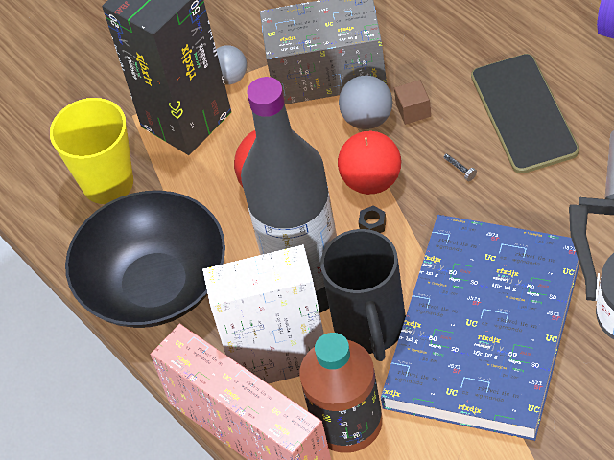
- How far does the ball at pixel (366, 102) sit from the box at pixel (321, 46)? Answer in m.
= 0.08
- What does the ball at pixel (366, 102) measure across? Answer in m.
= 0.05
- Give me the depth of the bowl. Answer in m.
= 1.67
